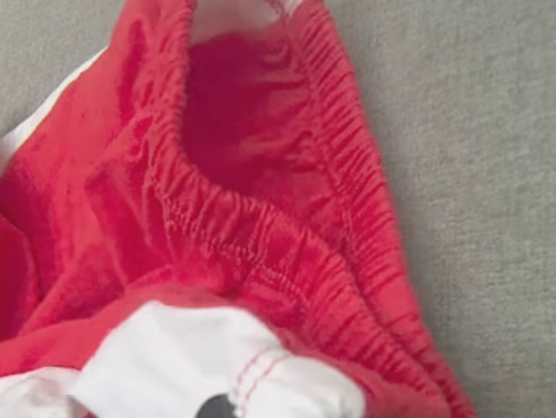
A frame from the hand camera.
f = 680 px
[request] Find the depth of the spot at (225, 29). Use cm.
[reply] It's roughly 17.7 centimetres from the lens.
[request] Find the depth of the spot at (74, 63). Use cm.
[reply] It's roughly 29.5 centimetres from the lens.
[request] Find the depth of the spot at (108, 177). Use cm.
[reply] It's roughly 16.4 centimetres from the lens.
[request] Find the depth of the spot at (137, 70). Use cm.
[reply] It's roughly 17.1 centimetres from the lens.
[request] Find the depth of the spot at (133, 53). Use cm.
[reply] It's roughly 17.2 centimetres from the lens.
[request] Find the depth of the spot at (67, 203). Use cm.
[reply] It's roughly 22.3 centimetres from the lens.
